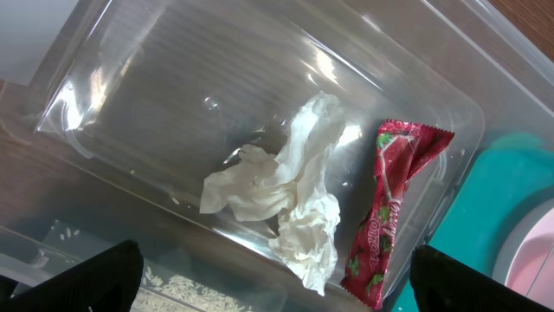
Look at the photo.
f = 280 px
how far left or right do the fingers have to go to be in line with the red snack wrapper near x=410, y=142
0.103 m right.
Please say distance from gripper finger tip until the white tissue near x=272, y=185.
0.073 m.
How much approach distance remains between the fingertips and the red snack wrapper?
0.128 m.
